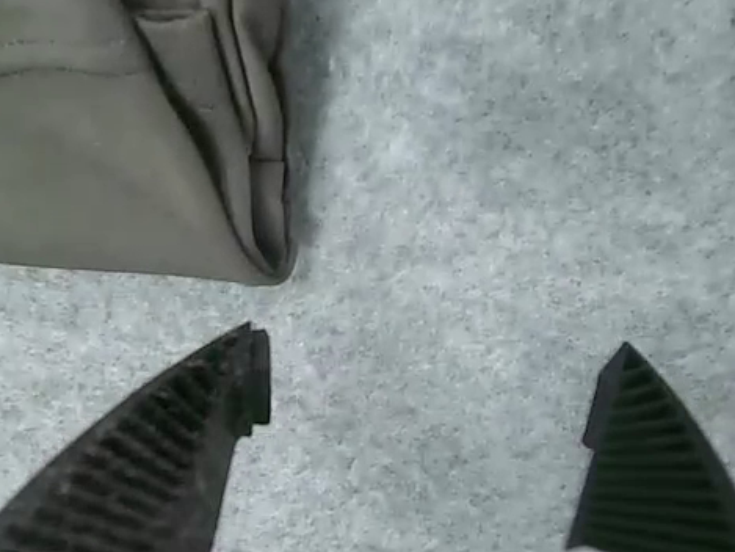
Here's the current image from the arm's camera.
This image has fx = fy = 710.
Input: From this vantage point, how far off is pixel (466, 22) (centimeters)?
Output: Looks like 15.4cm.
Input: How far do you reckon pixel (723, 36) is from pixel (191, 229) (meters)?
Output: Best guess: 0.124m.
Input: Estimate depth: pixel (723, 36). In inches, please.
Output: 6.2in, roughly.
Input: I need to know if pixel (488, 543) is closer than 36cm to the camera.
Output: Yes.
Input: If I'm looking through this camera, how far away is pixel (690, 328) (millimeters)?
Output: Roughly 192mm.
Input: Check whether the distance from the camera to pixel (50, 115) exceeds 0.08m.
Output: Yes.
